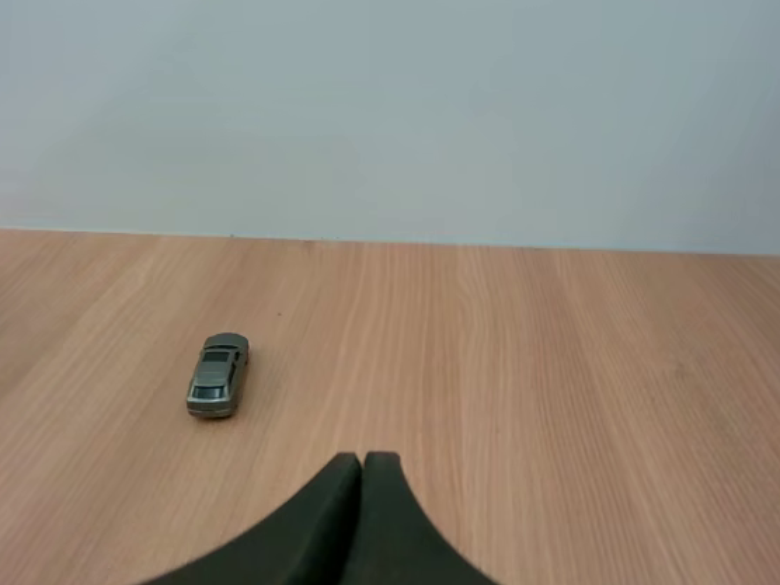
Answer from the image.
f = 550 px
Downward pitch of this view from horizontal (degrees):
32°
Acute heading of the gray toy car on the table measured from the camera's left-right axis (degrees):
87°
